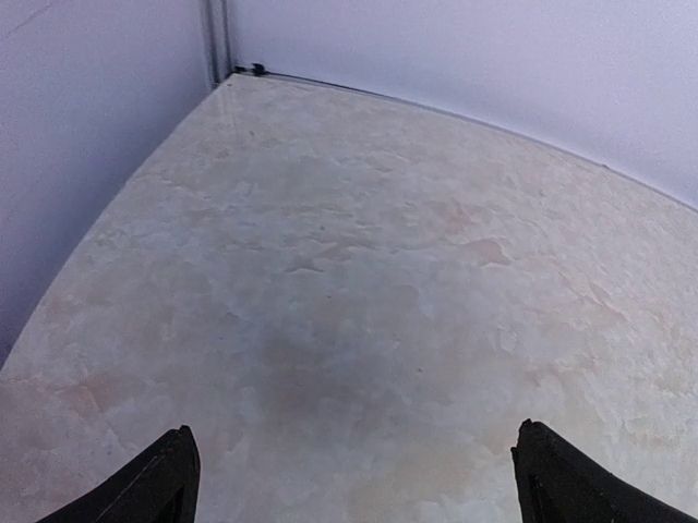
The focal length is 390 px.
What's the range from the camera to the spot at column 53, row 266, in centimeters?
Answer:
29.9 centimeters.
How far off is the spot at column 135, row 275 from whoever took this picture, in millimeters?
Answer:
265 millimeters.
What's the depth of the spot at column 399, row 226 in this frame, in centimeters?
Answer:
31.3 centimeters.
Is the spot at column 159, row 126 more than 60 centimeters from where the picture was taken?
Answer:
No.
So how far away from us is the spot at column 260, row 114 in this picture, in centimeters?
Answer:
39.2 centimeters.
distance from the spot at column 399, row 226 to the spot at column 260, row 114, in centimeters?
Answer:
20.7 centimeters.
